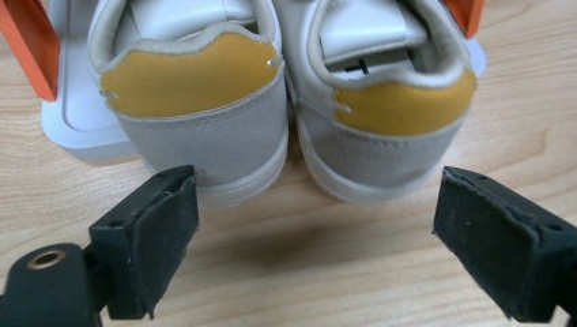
Is the spot at (274, 87) more than 20 centimetres from where the picture was taken? Answer yes or no.
Answer:
no
What's the depth to the spot at (483, 288) (centimeters)? Use a full sentence.
Answer:
Looking through the camera, the spot at (483, 288) is about 7.5 centimetres away.
How far does the camera sit from the spot at (218, 61) (centimeters)? Use a full sentence.
Answer:
In camera coordinates, the spot at (218, 61) has a depth of 6.6 centimetres.
Estimate depth: the spot at (464, 273). Measure in centimeters. Use a full sentence.
Answer:
From the viewpoint of this photo, the spot at (464, 273) is 13.6 centimetres away.
Please tell me the depth of the spot at (432, 51) as seen from the camera. Measure in centimeters. Use a full sentence.
Answer:
Measured from the camera, the spot at (432, 51) is 10.3 centimetres away.
From this vantage point, how far off is the spot at (521, 116) (centimeters)? Use a full sentence.
Answer:
The spot at (521, 116) has a depth from the camera of 17.3 centimetres.
